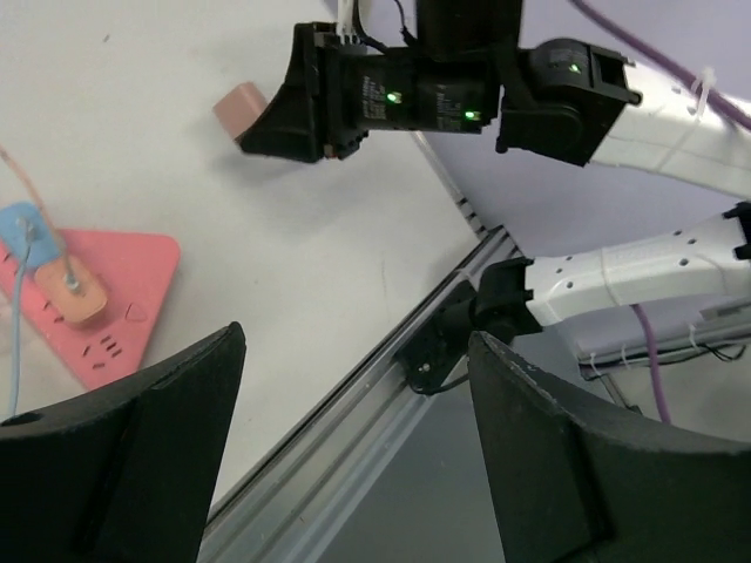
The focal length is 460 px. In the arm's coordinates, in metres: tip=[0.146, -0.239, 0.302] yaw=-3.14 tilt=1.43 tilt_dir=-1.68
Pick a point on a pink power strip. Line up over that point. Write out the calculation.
Pink power strip: pixel (134, 264)
Spot straight below the gripper: (127, 450)
Gap right in the picture: about -0.039 m
Gap up in the picture: about 0.130 m
Picture right, in the arm's axes = (cos(yaw), sin(yaw)) = (cos(-3.14), sin(-3.14)) = (-1.000, -0.002)
Picture up, in the arm's axes = (-sin(yaw), cos(yaw)) = (0.002, -1.000)
Move = gap right * picture right + gap up * picture up = -0.039 * (-1.000, -0.002) + 0.130 * (0.002, -1.000) = (0.039, -0.130) m
New position = tip + move = (0.146, -0.239) + (0.039, -0.130) = (0.185, -0.369) m
Distance to move = sqrt(0.039^2 + (-0.130)^2) = 0.136 m
Lined up before the move (within 0.02 m)? 0.136 >= 0.02, so no
